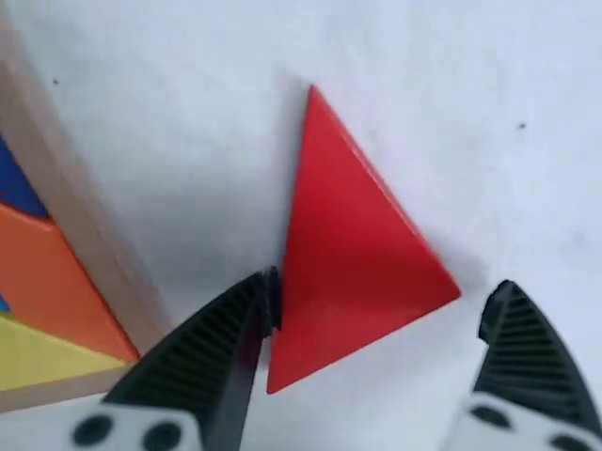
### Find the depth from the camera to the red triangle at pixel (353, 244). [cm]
The red triangle at pixel (353, 244) sits about 11.2 cm away.

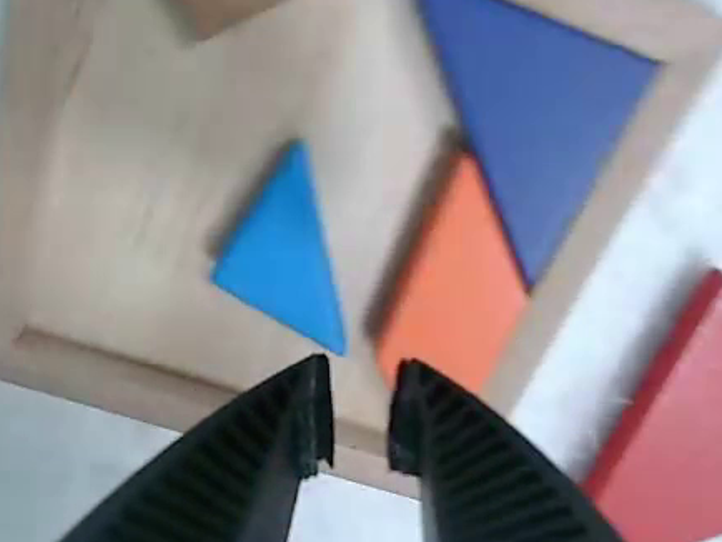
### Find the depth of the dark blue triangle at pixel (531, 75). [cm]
The dark blue triangle at pixel (531, 75) sits about 13.3 cm away.

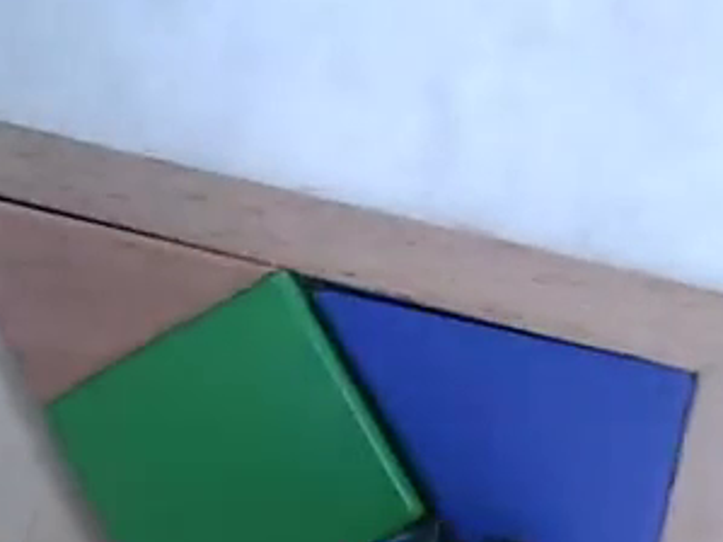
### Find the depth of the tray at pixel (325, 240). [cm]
The tray at pixel (325, 240) sits about 13.7 cm away.

